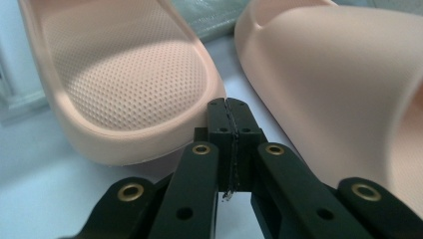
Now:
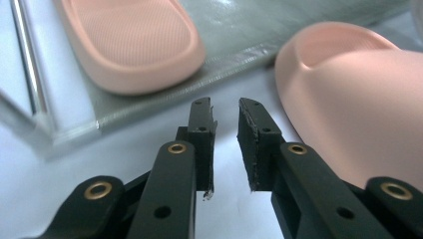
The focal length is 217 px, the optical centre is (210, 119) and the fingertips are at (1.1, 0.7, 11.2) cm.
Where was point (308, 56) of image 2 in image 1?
[262, 17]
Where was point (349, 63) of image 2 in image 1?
[295, 18]
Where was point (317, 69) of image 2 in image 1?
[268, 26]
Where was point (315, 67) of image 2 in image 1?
[266, 25]
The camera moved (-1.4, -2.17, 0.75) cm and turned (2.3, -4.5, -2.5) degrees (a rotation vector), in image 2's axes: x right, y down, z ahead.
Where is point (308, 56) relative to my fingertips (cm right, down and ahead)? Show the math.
In image 1: (262, 17)
Lens distortion: small
Corrected for the turn = (262, 17) rotated by (-2.3, 4.5, 2.5) degrees = (284, 28)
Disparity in y = 28 - 56 = -28 px
Pixels from centre = 28 - 119 = -91 px
Depth = (focal length * move down - pixels from centre * move ahead) / disparity = (217 * (-2.17) - (-91) * 0.75) / (-28) = (-470.89 - (-68.25)) / (-28) = -402.64 / (-28) = 14.4 cm
Right of the camera = (x - centre x) * depth / focal length = (308 - 210) * 14.4 / 217 = 6.5 cm
Down from the camera = (y - centre y) * depth / focal length = (56 - 119) * 14.4 / 217 = -4.2 cm
Offset = (right, down, depth) - fingertips = (6.5, -4.2, 14.4) - (1.1, 0.7, 11.2) = (5.4, -4.9, 3.2) cm
Between the fingers? no
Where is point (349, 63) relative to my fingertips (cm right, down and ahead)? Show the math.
In image 1: (295, 18)
Lens distortion: small
Corrected for the turn = (295, 18) rotated by (-2.3, 4.5, 2.5) degrees = (318, 29)
Disparity in y = 29 - 63 = -34 px
Pixels from centre = 29 - 119 = -90 px
Depth = (focal length * move down - pixels from centre * move ahead) / disparity = (217 * (-2.17) - (-90) * 0.75) / (-34) = (-470.89 - (-67.5)) / (-34) = -403.39 / (-34) = 11.9 cm
Right of the camera = (x - centre x) * depth / focal length = (349 - 210) * 11.9 / 217 = 7.6 cm
Down from the camera = (y - centre y) * depth / focal length = (63 - 119) * 11.9 / 217 = -3.1 cm
Offset = (right, down, depth) - fingertips = (7.6, -3.1, 11.9) - (1.1, 0.7, 11.2) = (6.5, -3.8, 0.7) cm
Between the fingers? no
